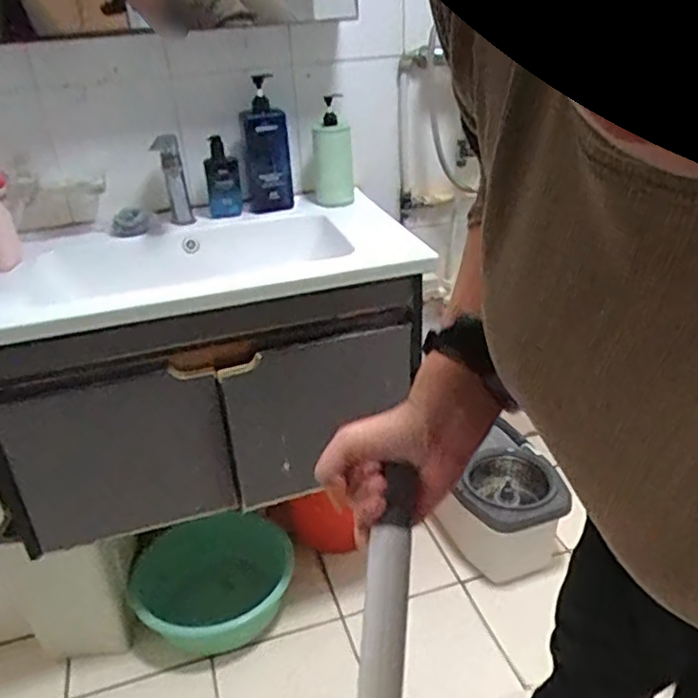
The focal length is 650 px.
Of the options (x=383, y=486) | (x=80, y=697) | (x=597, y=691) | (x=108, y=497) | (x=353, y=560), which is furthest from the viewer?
(x=353, y=560)

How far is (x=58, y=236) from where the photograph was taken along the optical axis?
4.376 ft

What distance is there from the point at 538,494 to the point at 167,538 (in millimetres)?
874

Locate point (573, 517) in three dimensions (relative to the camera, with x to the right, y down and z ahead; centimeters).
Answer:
(50.4, 37.8, 144.9)

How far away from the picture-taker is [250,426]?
116.0 centimetres

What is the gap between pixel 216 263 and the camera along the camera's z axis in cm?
137.5

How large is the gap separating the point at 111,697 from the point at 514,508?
0.949m

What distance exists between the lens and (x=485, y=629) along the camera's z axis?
57.90 inches

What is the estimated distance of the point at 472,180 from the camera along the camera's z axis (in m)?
1.557

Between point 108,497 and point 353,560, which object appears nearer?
point 108,497

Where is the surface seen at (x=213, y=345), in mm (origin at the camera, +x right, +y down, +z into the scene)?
(-230, -6, 1093)

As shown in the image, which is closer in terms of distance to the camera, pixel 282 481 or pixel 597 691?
pixel 597 691

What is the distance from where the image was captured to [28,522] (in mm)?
1114

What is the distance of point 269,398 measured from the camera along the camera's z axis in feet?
3.782

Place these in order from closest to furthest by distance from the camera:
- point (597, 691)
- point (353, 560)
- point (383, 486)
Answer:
point (383, 486), point (597, 691), point (353, 560)

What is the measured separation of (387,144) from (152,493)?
0.924m

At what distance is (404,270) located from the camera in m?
1.187

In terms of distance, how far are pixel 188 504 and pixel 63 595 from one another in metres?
0.421

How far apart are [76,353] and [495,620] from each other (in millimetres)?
1081

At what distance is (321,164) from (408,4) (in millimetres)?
447

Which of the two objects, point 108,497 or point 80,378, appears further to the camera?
point 108,497

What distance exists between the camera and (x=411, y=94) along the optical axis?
1.510m

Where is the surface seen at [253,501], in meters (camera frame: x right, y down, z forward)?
(-0.181, 0.288, 1.220)
